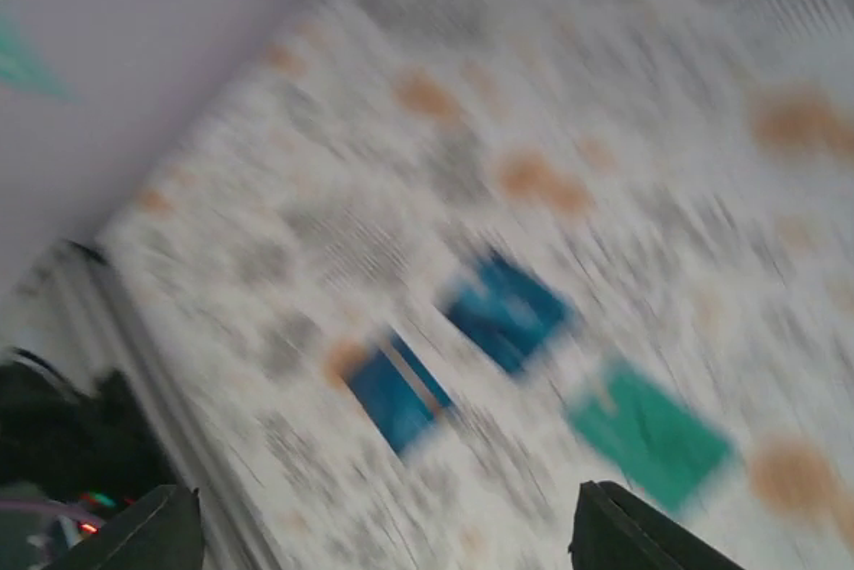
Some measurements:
Which horizontal side of the teal-green card at pixel (627, 417) does the robot's hand occupy in the photo?
Answer: Left
Is the blue VIP card at pixel (507, 313) located at a straight-line distance of at most 0.1 meters from the gripper's fingertips?
Answer: Nope
Judging by the image, which way, down or up, should the teal-green card at pixel (627, 417) go to reach the blue VIP card at pixel (507, 313)?
Answer: Up
